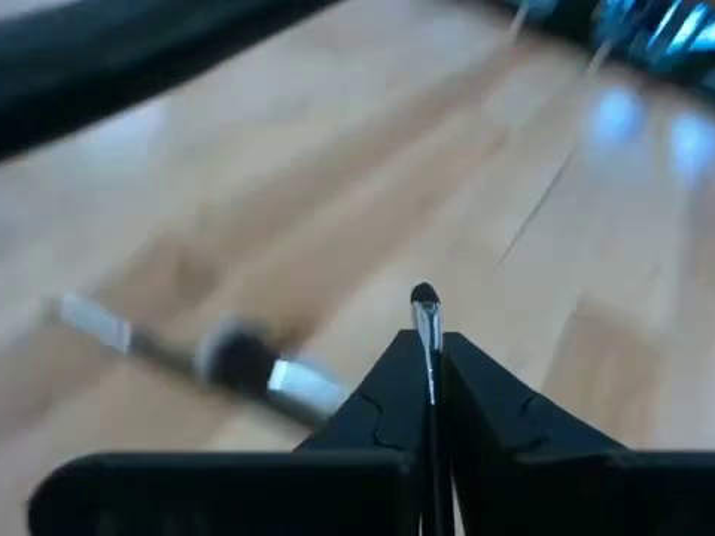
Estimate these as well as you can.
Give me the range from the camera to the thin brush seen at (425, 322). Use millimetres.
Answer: about 108 millimeters
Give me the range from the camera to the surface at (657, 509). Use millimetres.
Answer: about 35 millimeters
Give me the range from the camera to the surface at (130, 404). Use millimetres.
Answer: about 158 millimeters
